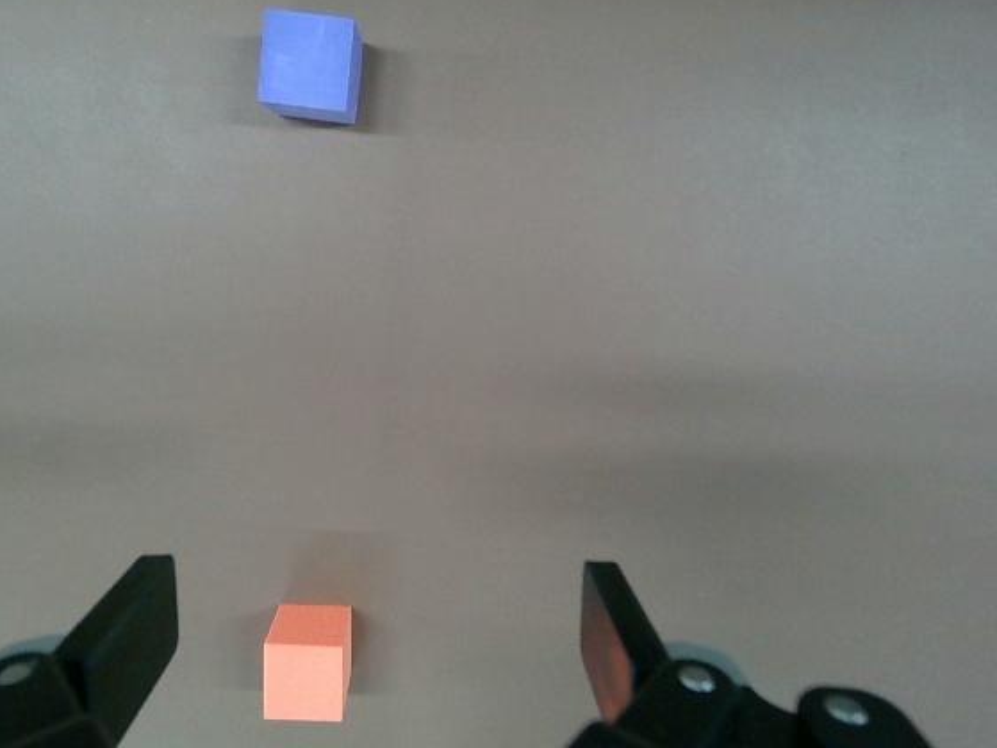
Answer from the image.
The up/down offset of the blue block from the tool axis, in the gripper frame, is 20.5 centimetres up.
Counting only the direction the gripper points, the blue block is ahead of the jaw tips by 32.1 centimetres.
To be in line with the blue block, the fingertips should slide 6.7 centimetres to the left.
